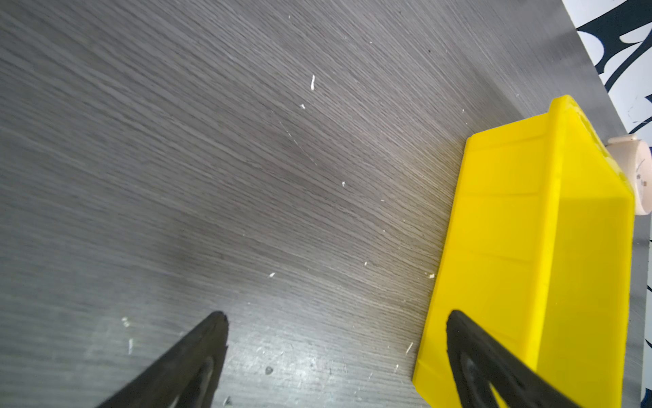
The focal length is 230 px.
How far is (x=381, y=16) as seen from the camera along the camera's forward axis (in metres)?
0.185

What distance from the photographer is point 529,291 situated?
138 millimetres

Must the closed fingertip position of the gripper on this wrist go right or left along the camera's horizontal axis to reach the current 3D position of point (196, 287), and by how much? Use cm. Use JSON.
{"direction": "left", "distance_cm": 7.0}

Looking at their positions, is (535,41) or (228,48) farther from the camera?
(535,41)

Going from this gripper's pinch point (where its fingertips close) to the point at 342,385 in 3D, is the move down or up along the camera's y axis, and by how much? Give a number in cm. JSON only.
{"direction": "down", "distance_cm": 7.1}

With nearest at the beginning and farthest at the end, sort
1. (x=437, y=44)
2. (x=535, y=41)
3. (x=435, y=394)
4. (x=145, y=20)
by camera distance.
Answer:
1. (x=145, y=20)
2. (x=435, y=394)
3. (x=437, y=44)
4. (x=535, y=41)

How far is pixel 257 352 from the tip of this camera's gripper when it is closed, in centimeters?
6.7

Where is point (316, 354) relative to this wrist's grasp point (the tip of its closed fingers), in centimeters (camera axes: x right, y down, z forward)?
(-0.8, 4.6, 5.7)

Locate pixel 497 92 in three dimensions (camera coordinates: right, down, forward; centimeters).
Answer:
(19.2, -11.2, 26.1)

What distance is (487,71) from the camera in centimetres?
25.2

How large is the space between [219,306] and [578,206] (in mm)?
355

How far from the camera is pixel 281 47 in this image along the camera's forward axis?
0.146m

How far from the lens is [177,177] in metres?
0.119

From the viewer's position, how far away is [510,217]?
164mm

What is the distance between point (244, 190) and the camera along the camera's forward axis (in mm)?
134

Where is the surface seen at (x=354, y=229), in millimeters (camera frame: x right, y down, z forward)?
(18, 21, 167)

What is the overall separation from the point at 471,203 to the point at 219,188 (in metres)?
0.198

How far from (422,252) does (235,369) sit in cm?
15.7

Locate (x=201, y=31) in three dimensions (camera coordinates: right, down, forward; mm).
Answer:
(-71, -86, 126)

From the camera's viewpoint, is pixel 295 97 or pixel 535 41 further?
pixel 535 41

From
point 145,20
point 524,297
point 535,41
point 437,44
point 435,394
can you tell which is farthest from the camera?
point 535,41

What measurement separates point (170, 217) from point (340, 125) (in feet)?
0.381

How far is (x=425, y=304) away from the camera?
19.8 centimetres

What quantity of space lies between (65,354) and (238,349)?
0.072m

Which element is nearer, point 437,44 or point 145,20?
point 145,20

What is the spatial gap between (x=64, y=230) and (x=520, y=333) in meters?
0.239

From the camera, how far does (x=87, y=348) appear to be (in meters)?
0.101
